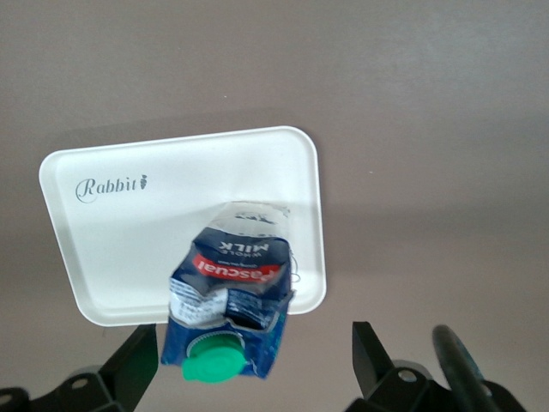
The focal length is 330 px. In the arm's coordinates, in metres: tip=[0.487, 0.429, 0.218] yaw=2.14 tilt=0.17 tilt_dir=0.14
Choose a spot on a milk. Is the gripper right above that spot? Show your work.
Milk: pixel (231, 293)
Where the gripper would land: (260, 299)
Gap right in the image ≈ -0.016 m
Gap up in the image ≈ 0.005 m
Image right, in the arm's axes = (cos(yaw), sin(yaw)) = (cos(2.14), sin(2.14)) = (-0.539, 0.842)
Image up, in the arm's axes = (-sin(yaw), cos(yaw)) = (-0.842, -0.539)
Move = gap right × image right + gap up × image up = -0.016 × (-0.539, 0.842) + 0.005 × (-0.842, -0.539) = (0.004, -0.016) m
New position = tip + move = (0.487, 0.429) + (0.004, -0.016) = (0.491, 0.413) m
Length of the move = √(0.004² + (-0.016)²) = 0.016 m
Lined up (within 0.02 m)? 0.016 < 0.02, so yes
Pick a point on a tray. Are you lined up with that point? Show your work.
Tray: pixel (129, 241)
Where the gripper would land: (260, 299)
Gap right in the image ≈ -0.173 m
Gap up in the image ≈ -0.039 m, after correcting for the viewing angle (in raw pixels, the point is above the landing spot)
Image right, in the arm's axes = (cos(yaw), sin(yaw)) = (cos(2.14), sin(2.14)) = (-0.539, 0.842)
Image up, in the arm's axes = (-sin(yaw), cos(yaw)) = (-0.842, -0.539)
Move = gap right × image right + gap up × image up = -0.173 × (-0.539, 0.842) + (-0.039) × (-0.842, -0.539) = (0.126, -0.125) m
New position = tip + move = (0.487, 0.429) + (0.126, -0.125) = (0.613, 0.304) m
Length of the move = √(0.126² + (-0.125)²) = 0.177 m
Lined up (within 0.02 m)? 0.177 ≥ 0.02, so no
